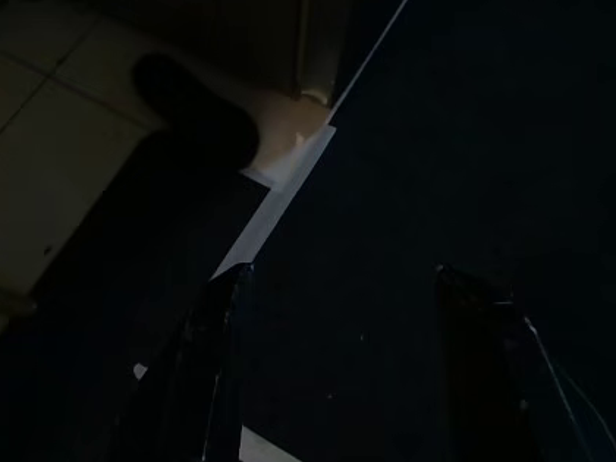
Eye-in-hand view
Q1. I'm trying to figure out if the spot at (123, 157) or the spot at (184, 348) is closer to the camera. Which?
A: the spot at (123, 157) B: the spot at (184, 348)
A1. B

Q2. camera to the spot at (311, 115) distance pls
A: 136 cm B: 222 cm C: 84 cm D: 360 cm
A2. C

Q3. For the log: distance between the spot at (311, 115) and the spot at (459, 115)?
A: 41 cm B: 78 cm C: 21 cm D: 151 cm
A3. C

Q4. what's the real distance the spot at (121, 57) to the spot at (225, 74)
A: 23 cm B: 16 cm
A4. B

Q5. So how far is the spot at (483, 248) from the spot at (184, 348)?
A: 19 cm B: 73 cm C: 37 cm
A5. B

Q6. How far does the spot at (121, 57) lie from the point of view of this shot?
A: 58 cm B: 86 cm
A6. B

